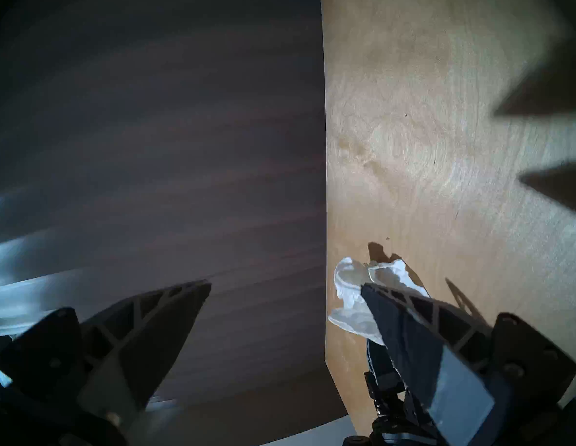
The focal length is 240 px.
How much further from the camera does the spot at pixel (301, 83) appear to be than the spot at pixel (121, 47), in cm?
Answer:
23
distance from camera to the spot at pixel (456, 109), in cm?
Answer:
16
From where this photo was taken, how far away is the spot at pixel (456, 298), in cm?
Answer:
21
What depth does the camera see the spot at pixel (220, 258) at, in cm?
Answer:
112
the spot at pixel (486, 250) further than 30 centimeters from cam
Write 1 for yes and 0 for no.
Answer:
0
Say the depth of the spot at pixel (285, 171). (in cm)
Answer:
98
